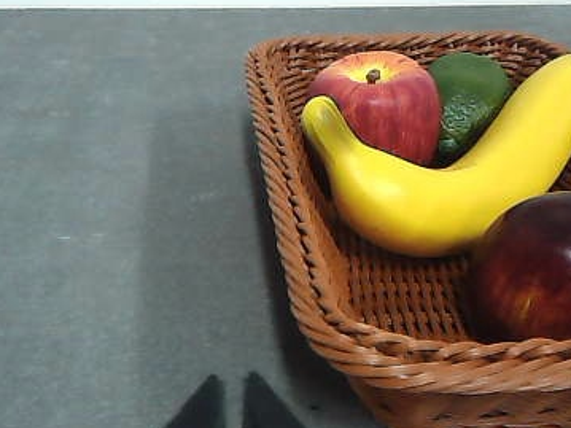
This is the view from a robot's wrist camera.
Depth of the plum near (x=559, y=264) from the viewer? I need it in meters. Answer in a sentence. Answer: From the lens, the plum near (x=559, y=264) is about 0.262 meters away.
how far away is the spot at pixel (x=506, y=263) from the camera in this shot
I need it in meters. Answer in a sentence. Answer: The spot at pixel (x=506, y=263) appears at a camera distance of 0.276 meters.
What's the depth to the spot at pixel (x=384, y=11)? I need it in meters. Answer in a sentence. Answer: Measured from the camera, the spot at pixel (x=384, y=11) is 0.707 meters away.
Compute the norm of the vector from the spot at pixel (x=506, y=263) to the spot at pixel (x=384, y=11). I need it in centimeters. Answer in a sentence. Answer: The estimated distance from the spot at pixel (x=384, y=11) to the spot at pixel (x=506, y=263) is 48.0 centimeters.
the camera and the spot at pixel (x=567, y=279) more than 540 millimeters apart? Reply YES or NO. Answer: NO
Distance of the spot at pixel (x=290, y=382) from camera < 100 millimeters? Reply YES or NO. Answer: NO
